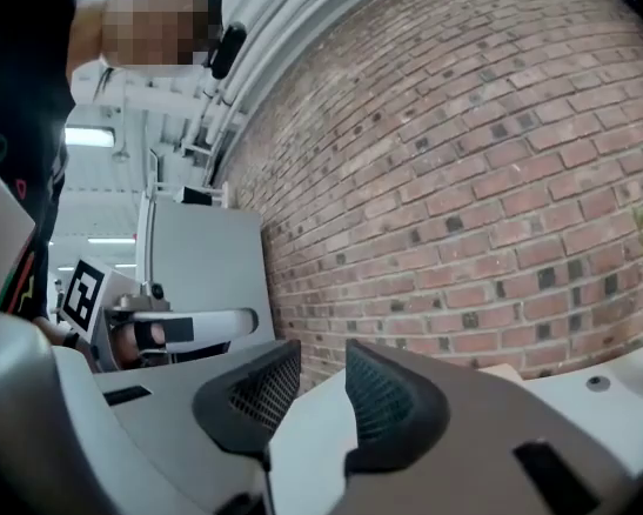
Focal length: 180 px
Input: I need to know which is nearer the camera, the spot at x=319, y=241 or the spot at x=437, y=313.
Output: The nearer one is the spot at x=437, y=313.
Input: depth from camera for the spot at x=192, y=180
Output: I'd estimate 193.0 centimeters.
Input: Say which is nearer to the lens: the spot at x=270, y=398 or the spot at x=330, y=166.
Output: The spot at x=270, y=398, it seems.
